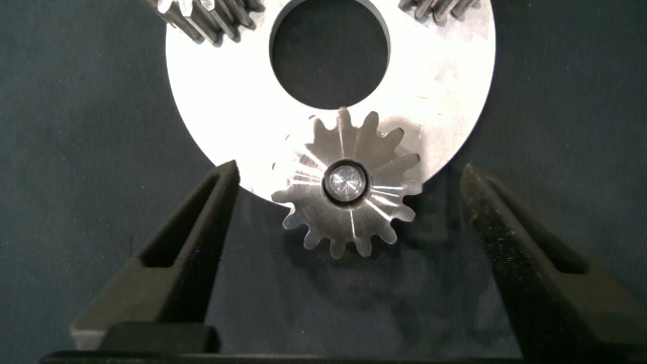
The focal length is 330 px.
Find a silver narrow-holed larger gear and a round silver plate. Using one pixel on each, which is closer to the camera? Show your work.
Silver narrow-holed larger gear: at (347, 190), depth ≈ 10.7 cm
Round silver plate: at (241, 114), depth ≈ 13.7 cm
Compare the depths: 10.7 < 13.7
Closer to the camera: silver narrow-holed larger gear
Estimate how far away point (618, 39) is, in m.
0.141
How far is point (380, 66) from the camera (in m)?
0.142
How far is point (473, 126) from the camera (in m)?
0.136
